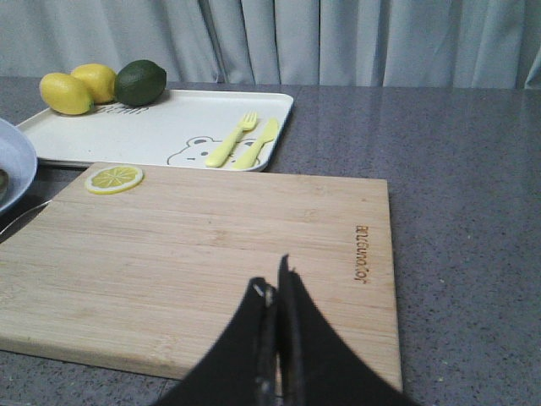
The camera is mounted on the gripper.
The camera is 9.2 inches above the work surface.
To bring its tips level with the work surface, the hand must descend 5.7 inches.
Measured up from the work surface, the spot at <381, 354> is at 0.7 inches.
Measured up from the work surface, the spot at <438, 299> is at 0.0 inches.
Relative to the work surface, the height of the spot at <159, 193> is 0.6 inches.
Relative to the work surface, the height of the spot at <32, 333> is 0.6 inches.
